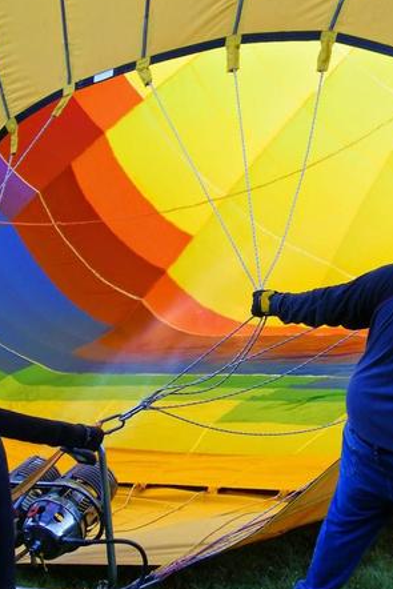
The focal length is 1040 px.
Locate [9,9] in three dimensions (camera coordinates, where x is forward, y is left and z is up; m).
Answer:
(3.34, 0.59, 0.89)

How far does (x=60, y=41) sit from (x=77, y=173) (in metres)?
1.40

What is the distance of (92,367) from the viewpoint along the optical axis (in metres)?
4.49

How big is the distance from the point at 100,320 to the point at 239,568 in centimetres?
170

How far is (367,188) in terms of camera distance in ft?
14.4

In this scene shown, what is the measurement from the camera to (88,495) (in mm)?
2791

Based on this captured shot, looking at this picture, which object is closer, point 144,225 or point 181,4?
point 181,4

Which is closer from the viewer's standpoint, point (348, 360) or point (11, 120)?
point (11, 120)

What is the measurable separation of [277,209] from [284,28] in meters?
1.58

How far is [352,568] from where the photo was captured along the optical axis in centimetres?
268

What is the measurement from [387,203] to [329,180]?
0.90 feet

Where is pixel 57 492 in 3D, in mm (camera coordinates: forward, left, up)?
(2784, 370, -528)

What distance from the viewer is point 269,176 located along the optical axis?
4534 millimetres

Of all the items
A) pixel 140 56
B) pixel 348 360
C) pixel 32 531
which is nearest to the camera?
pixel 32 531

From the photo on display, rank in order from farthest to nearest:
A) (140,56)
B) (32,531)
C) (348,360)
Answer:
(348,360)
(140,56)
(32,531)

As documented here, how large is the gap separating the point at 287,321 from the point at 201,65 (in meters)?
2.15

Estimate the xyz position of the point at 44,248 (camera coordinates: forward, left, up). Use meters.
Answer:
(4.61, 0.67, 0.20)

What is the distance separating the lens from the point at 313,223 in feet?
14.5

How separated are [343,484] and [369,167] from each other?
205cm

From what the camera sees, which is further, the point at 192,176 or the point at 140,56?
the point at 192,176

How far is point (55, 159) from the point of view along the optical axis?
14.9ft

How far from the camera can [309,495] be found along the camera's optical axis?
118 inches

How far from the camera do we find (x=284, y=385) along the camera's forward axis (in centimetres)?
416
